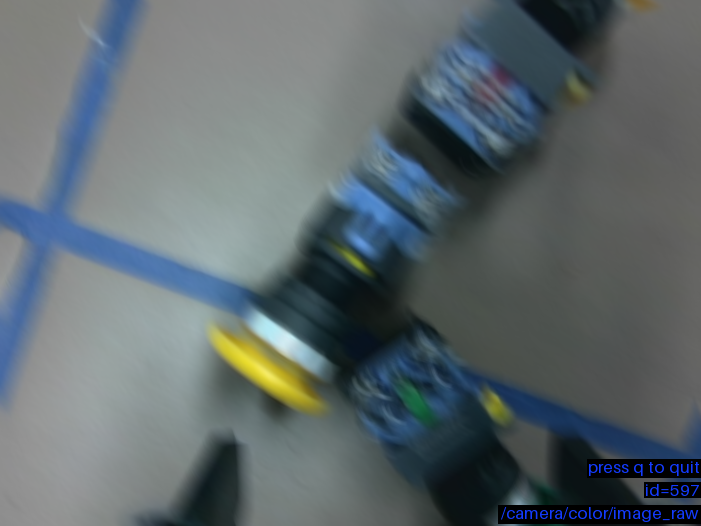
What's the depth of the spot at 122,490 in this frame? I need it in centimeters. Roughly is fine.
18 cm
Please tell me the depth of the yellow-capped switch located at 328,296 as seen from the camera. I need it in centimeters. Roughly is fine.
14 cm
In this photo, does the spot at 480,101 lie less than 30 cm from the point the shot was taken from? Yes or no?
yes
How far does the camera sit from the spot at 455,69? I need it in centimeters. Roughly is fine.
14 cm
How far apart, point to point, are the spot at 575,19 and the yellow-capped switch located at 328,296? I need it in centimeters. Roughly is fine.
11 cm
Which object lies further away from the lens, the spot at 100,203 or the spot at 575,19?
the spot at 100,203
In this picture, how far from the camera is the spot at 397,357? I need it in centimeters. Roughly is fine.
15 cm
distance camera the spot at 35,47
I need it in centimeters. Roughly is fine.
17 cm
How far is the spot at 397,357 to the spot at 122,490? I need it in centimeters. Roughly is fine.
11 cm
